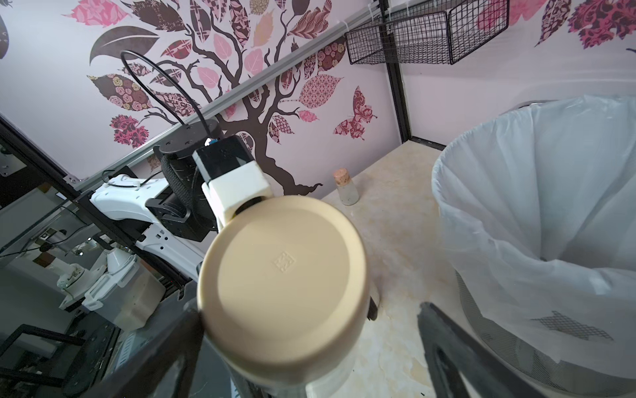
(1) How far does the hand need to go straight ahead to be even with the white bag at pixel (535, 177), in inches?
Solution: around 9.8 inches
(2) What left/right and up/down correction puts the lid at pixel (283, 293) dead ahead of the jaws, in inches?
Solution: left: 0.5 inches, up: 0.4 inches
(3) How far do I need to slide sideways to line up with the white bag, in inches?
Solution: right: 13.2 inches
